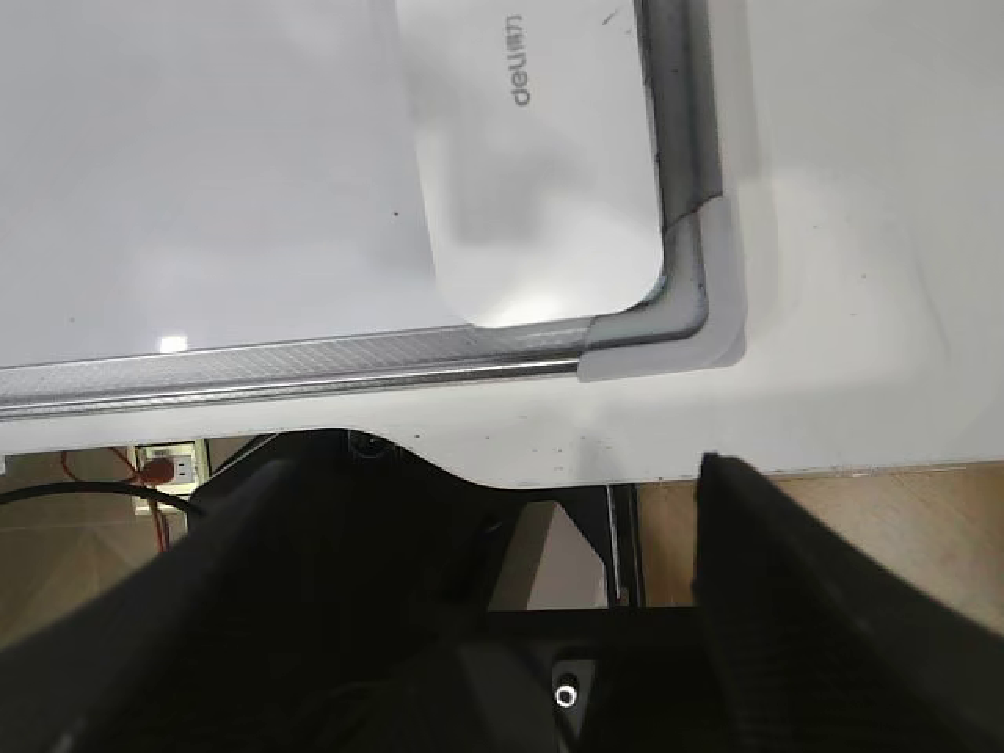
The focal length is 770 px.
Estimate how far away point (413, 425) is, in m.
0.253
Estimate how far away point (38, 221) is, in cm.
26.0
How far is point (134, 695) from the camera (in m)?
0.067
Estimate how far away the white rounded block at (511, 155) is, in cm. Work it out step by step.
Real size ≈ 6.1 cm
Endpoints: (419, 168), (652, 137)
Apparent size = sqrt((652 - 419)^2 + (168 - 137)^2) = 235 px
Distance = focal length * real size / apparent size = 770 * 6.1 / 235 = 20.0 cm
